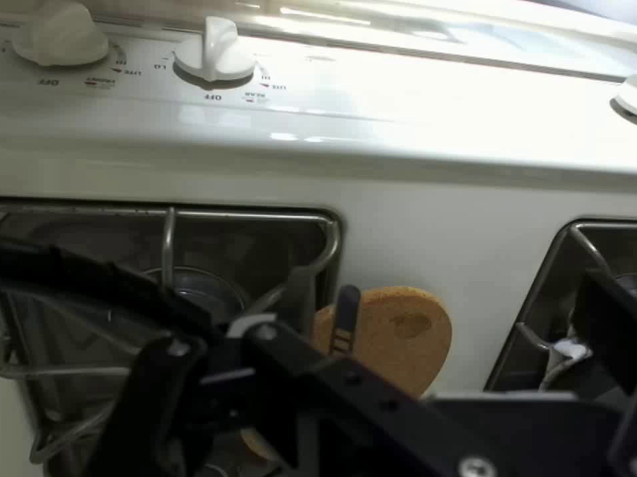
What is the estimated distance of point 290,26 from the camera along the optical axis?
35.5cm

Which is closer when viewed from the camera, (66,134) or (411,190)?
(66,134)

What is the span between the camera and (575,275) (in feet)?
1.28

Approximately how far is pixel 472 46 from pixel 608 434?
361 millimetres

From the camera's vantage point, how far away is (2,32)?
0.980 feet

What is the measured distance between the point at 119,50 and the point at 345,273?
0.672 ft

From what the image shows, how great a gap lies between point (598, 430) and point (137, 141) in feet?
0.85

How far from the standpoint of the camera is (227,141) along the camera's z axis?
283 millimetres

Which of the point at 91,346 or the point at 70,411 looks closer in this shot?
the point at 91,346

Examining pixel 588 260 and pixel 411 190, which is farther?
pixel 588 260

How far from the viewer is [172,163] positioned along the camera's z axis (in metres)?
0.29

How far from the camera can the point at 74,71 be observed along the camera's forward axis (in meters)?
0.29

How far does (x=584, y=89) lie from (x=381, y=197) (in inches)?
8.08

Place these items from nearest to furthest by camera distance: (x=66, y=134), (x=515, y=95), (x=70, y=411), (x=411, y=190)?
(x=66, y=134) → (x=411, y=190) → (x=515, y=95) → (x=70, y=411)

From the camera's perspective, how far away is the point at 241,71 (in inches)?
12.03

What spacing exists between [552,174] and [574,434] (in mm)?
278

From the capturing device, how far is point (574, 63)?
0.40 metres

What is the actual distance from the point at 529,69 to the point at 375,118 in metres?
0.17

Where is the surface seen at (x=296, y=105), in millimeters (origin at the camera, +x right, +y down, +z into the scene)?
(-13, -84, 307)

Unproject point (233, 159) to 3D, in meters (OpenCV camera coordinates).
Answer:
(-0.049, -0.046, 0.290)

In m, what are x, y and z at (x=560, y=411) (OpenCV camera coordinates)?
(0.046, 0.033, 0.090)

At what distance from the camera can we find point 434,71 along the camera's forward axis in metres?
0.36

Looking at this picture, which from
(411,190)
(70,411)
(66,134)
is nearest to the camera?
(66,134)
